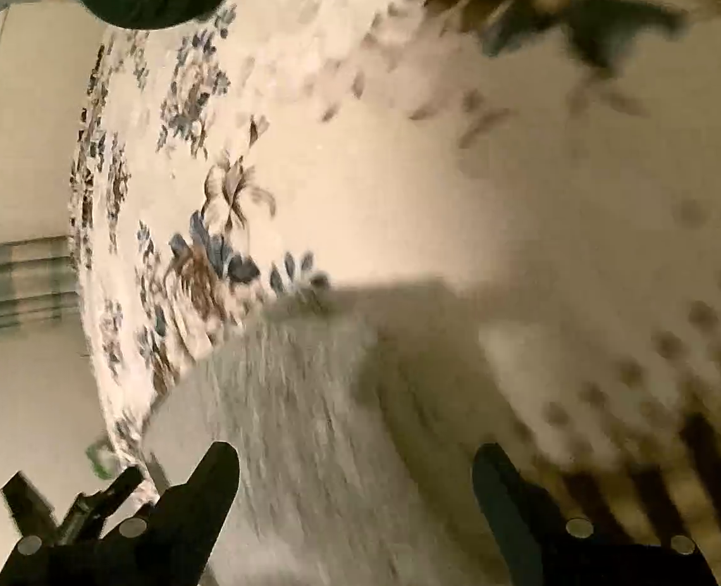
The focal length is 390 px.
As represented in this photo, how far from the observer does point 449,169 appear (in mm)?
207

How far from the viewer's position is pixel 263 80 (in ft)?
1.08

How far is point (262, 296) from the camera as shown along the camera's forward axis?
0.33 m

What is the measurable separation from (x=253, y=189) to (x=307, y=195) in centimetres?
7.9

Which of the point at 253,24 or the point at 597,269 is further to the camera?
the point at 253,24

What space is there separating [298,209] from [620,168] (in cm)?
22.7

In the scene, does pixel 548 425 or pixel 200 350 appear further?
pixel 200 350

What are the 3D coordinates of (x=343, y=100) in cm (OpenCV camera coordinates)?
(-1.2, -14.4, 26.0)

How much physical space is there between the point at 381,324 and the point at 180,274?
1.104ft

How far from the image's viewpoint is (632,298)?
0.15 metres

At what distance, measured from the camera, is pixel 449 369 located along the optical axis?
8.36 inches

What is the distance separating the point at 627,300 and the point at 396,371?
141 mm

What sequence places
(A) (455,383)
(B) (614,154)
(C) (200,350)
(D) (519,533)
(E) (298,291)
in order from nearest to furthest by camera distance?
(D) (519,533)
(B) (614,154)
(A) (455,383)
(E) (298,291)
(C) (200,350)

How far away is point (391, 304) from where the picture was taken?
23.8 centimetres

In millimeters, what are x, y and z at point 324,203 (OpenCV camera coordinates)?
(-26, -66, 275)

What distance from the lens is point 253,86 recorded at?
13.53 inches

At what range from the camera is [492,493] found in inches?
3.53
